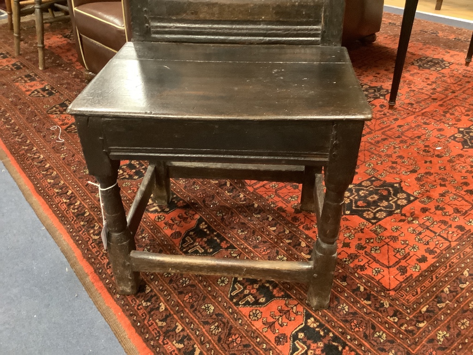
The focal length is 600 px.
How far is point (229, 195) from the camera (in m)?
1.751
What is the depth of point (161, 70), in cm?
126.8
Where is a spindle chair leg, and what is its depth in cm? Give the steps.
Pixel: (332, 211)
Opposite edges: (315, 308), (348, 123)
Apparent size = √((348 − 315)² + (308 − 123)²) = 188 px
Actual size ≈ 39.1 cm
Depth = focal length × actual size / apparent size = 600 × 39.1 / 188 = 124.8 cm
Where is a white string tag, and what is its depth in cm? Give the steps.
Pixel: (103, 214)
Opposite edges: (99, 184), (105, 249)
Apparent size = √((105 − 99)² + (249 − 184)²) = 65 px
Actual size ≈ 14.6 cm
Depth = focal length × actual size / apparent size = 600 × 14.6 / 65 = 134.8 cm
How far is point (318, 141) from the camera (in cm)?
114.7
